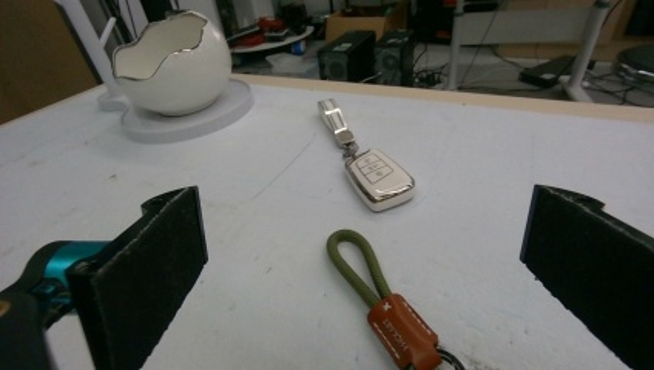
Question: Does the surface at (x=250, y=156) fall at a range of less than 20 cm from the camera?
Answer: no

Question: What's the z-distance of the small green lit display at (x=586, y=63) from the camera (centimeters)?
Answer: not found

Question: Find a strap and give the pixel.
Answer: (x=378, y=296)

